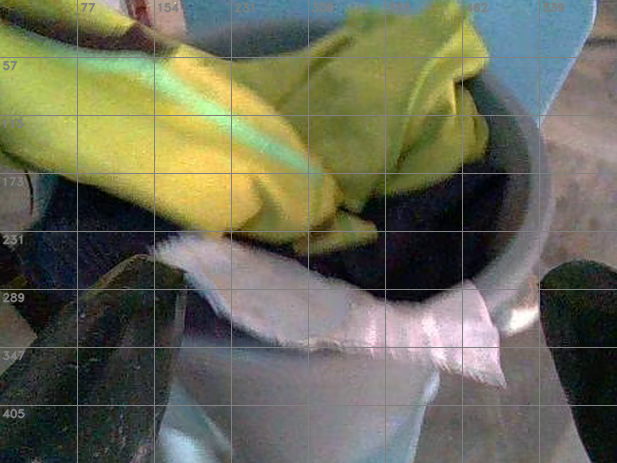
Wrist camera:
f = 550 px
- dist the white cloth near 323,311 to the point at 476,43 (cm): 22.8
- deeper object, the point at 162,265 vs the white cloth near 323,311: white cloth near 323,311
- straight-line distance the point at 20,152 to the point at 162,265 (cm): 17.5
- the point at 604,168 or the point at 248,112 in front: point at 248,112
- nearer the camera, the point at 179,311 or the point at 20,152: point at 179,311
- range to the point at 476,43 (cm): 35.9
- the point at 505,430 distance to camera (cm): 78.7
